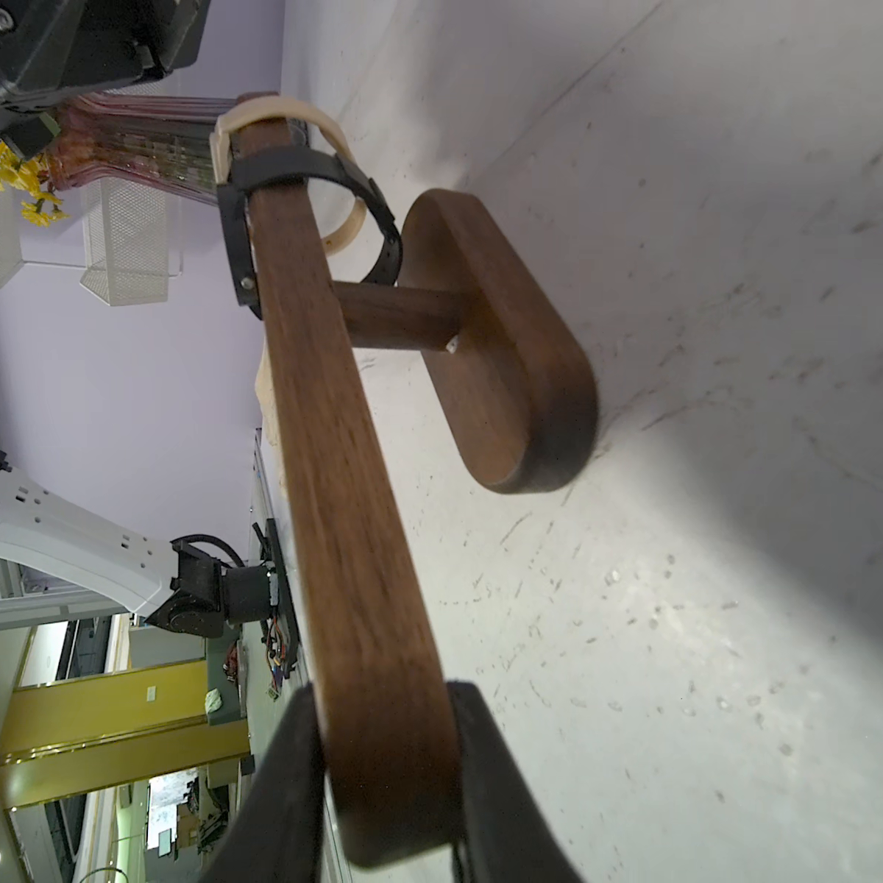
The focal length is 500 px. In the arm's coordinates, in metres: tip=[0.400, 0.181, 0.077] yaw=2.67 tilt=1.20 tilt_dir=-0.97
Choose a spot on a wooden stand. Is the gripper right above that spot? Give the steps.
Wooden stand: at (472, 310)
Going straight down, the gripper lands at: (649, 650)
Offset right in the image ≈ -0.049 m
Offset up in the image ≈ 0.088 m
Image right, in the arm's axes = (cos(yaw), sin(yaw)) = (cos(2.67), sin(2.67)) = (-0.891, 0.454)
Image up, in the arm's axes = (-sin(yaw), cos(yaw)) = (-0.454, -0.891)
Move = offset right × image right + offset up × image up = -0.049 × (-0.891, 0.454) + 0.088 × (-0.454, -0.891) = (0.004, -0.101) m
Target = tip + move = (0.400, 0.181) + (0.004, -0.101) = (0.404, 0.080) m
Length of the move = √(0.004² + (-0.101)²) = 0.101 m
Lined up (within 0.02 m)? 0.101 ≥ 0.02, so no
